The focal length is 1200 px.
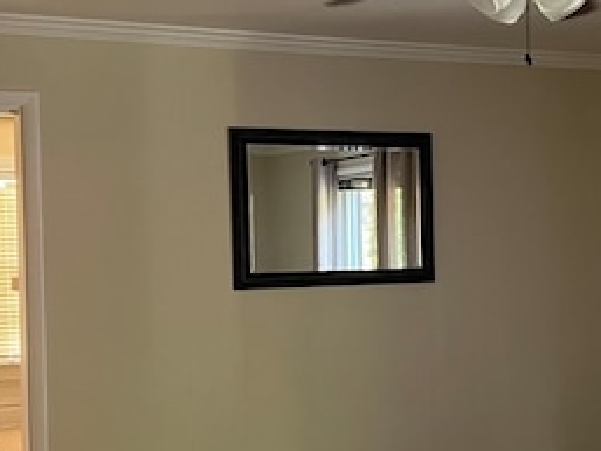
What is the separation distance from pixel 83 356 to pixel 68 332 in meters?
0.11

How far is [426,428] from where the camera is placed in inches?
216

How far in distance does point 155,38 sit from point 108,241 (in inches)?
33.3

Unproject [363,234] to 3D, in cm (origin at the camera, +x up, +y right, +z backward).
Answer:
(-4, 28, -537)

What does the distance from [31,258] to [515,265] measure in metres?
2.26

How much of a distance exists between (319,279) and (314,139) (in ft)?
2.01

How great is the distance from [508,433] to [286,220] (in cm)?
153

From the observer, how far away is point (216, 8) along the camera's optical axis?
4572mm

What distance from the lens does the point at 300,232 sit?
5.26 m

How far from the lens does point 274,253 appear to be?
5.20 m

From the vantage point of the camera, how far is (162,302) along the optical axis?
5.00 meters

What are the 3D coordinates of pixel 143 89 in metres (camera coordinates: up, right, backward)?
(0.55, -0.63, -4.97)

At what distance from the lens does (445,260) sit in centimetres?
554

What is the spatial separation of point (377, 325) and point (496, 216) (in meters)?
0.81

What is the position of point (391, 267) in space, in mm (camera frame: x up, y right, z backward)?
(-192, 415, -5431)

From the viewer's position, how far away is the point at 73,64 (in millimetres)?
4864

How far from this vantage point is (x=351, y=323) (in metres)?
5.35

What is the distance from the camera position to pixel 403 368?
17.9ft
